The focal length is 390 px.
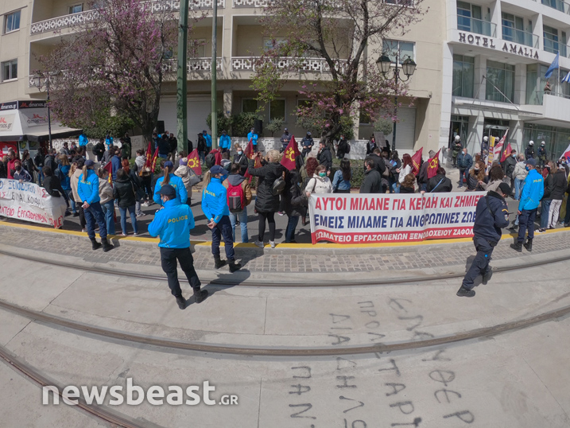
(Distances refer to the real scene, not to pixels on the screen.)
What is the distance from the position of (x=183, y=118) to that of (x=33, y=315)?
409 inches

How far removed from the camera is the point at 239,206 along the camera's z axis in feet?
22.7

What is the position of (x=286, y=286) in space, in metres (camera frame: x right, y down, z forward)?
(0.02, 1.17, 6.22)

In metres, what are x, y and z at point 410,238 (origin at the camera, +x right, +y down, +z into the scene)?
(2.62, 0.51, 8.09)

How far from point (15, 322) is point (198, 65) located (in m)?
18.5

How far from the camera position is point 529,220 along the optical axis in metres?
8.02

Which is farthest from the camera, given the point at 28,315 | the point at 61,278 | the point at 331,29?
the point at 331,29

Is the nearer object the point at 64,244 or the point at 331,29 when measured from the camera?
the point at 64,244

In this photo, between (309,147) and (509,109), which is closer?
(309,147)

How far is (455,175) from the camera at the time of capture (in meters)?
20.1

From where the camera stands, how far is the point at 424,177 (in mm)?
10850

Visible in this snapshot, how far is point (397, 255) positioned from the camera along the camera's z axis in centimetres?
757

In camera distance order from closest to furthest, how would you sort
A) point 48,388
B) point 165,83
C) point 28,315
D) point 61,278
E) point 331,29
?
point 48,388, point 28,315, point 61,278, point 331,29, point 165,83

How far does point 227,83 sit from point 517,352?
20.2 metres

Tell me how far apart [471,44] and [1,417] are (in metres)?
25.7

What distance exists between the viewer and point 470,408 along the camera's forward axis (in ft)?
12.2

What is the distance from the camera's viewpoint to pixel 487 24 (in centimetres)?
2374

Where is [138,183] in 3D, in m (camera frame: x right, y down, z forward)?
(-4.14, -0.86, 10.89)

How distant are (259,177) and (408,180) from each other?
3.24m

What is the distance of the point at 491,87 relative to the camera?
25.6m

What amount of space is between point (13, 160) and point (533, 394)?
48.4ft

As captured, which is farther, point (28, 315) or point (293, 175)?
point (293, 175)

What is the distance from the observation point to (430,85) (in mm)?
22159
